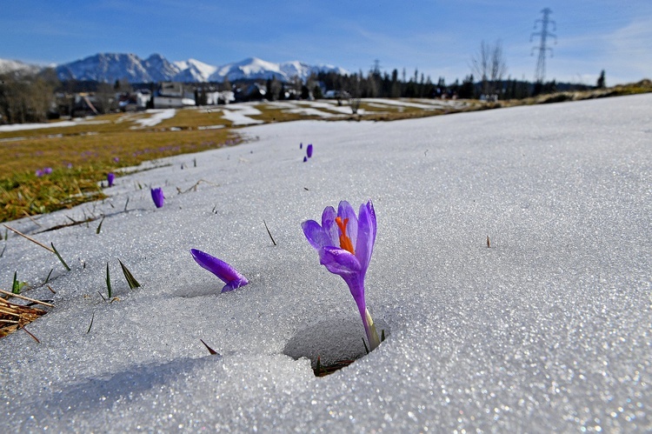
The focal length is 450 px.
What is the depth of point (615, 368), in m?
0.300
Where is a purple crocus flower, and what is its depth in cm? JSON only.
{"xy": [347, 251], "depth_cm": 30.2}
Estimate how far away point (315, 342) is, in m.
0.305
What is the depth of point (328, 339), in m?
0.305
